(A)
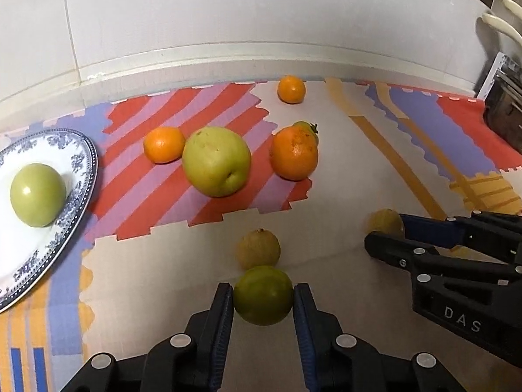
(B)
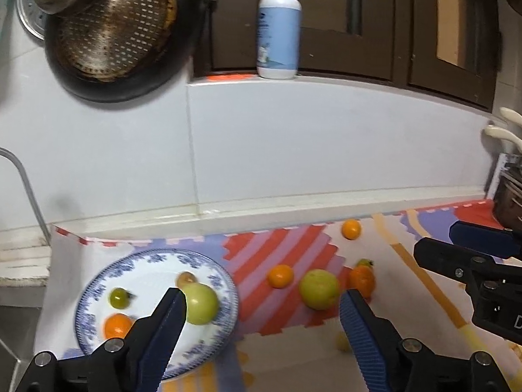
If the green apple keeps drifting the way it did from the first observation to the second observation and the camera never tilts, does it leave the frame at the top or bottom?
bottom

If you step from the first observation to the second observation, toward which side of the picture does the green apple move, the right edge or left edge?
right edge

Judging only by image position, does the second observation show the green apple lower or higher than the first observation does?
lower

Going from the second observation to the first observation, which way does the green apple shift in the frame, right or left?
left

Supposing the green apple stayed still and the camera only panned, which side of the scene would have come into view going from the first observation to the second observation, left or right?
left

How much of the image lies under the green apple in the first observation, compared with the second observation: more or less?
more

